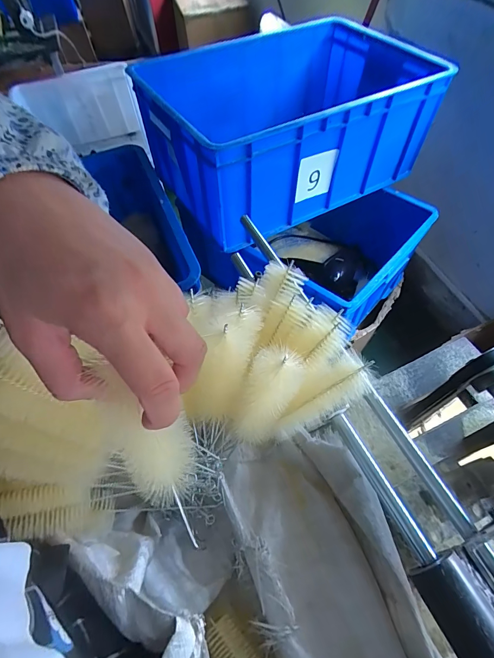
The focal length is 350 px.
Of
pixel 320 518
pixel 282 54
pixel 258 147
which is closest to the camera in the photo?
pixel 320 518

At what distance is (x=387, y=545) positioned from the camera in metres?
0.357

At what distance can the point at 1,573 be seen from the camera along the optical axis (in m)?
0.185

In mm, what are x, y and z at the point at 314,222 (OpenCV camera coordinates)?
(222, -351, 1144)

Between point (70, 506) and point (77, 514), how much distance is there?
1.3 centimetres

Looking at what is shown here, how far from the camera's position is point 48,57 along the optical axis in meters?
1.219

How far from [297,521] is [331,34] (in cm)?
125.2

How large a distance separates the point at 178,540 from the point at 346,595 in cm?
20.6

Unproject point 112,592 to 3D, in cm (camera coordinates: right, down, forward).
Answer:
(-11.1, 21.8, 28.8)

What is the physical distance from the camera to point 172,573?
40.3 cm

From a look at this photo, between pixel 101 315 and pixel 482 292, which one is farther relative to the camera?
pixel 482 292

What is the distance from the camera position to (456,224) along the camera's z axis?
1094mm

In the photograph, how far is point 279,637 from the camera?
355 millimetres

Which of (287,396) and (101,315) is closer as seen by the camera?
(101,315)

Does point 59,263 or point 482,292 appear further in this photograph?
point 482,292

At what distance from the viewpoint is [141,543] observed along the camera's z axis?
0.363 metres

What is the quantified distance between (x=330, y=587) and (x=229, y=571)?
12.0 centimetres

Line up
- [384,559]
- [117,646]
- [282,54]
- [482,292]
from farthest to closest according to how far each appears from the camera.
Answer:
[482,292]
[282,54]
[384,559]
[117,646]

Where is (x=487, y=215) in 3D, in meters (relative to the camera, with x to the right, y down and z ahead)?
(0.708, -0.334, 1.024)

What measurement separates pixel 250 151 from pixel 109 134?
115.7 centimetres

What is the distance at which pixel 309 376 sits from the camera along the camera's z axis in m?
0.343

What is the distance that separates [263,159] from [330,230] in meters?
0.562

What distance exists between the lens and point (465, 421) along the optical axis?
452mm
